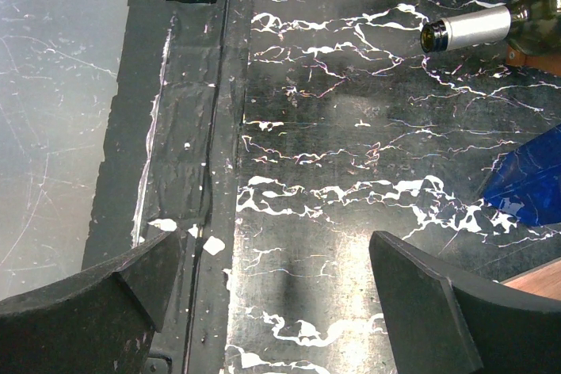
Q1. How far is it, along the gripper's heading, from the fingertips to the bottle at (545, 27), in cm? Number only.
A1. 21.5

Q2. left or right of the jaws: the bottle at (545, 27)
A2. right

